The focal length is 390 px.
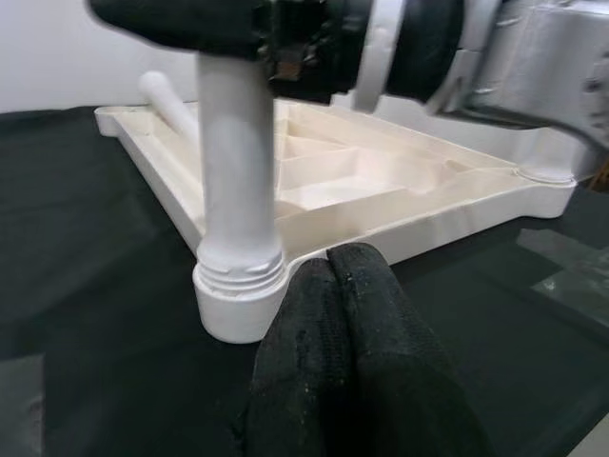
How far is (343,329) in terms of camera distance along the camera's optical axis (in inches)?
2.62

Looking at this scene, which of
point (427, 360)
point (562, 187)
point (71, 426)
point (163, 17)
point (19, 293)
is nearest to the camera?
point (427, 360)

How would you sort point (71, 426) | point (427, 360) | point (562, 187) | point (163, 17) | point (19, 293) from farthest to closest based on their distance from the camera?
point (562, 187), point (19, 293), point (71, 426), point (163, 17), point (427, 360)

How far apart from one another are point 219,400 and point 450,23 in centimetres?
18.6

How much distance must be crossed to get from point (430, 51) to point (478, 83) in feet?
0.074

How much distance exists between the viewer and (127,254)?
0.283 meters

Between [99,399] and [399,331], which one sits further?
[99,399]

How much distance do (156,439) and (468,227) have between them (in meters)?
0.272

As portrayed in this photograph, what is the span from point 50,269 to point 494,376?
11.37 inches

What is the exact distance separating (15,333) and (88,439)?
0.088 m

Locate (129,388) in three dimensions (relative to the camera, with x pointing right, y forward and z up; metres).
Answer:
(-0.086, 0.190, -0.077)

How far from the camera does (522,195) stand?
1.159 ft

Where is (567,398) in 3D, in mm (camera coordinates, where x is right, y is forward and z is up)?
(138, 200, -87)

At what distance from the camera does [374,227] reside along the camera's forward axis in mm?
274

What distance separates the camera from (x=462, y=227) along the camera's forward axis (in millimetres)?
317

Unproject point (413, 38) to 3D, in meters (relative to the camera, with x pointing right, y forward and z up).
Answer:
(0.036, 0.126, 0.064)

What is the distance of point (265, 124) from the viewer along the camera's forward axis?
0.165 meters

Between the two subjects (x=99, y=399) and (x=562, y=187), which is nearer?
(x=99, y=399)

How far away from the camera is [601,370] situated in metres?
0.217

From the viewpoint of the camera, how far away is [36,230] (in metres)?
0.304

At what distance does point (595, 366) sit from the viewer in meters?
0.220

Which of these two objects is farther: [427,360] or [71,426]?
[71,426]

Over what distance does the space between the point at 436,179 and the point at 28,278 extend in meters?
0.360
